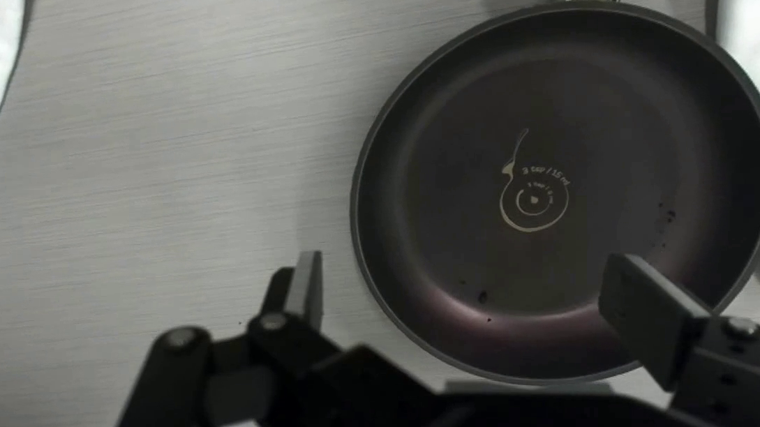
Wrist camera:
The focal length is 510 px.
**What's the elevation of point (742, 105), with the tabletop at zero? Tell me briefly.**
Its height is 4.7 cm.

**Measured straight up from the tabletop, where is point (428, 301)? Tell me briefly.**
It's 1.7 cm up.

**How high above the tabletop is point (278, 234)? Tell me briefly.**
It's 0.0 cm up.

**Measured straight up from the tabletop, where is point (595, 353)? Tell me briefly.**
It's 3.8 cm up.

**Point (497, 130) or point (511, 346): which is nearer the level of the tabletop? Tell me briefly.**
It's point (497, 130).

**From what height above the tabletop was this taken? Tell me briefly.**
It's 44.0 cm up.

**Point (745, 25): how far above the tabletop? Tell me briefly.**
It's 1.9 cm up.

